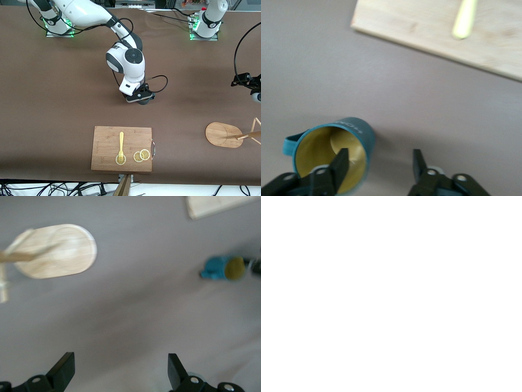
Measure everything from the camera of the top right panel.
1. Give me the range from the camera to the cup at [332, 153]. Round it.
26 centimetres.
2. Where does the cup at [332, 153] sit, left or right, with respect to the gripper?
Left.
